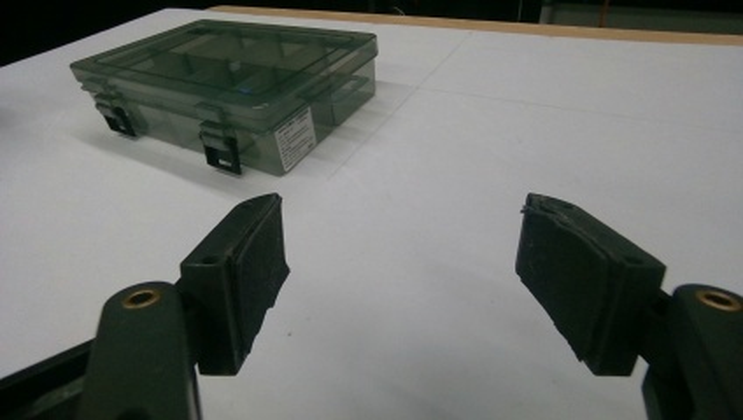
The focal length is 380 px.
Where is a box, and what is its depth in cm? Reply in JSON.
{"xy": [254, 119], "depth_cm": 21.4}
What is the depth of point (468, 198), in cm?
21.3
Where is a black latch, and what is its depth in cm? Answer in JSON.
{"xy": [219, 144], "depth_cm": 23.1}
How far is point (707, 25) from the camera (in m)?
1.247
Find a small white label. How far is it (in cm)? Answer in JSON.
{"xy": [295, 133], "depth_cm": 23.8}
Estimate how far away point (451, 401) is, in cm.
13.5
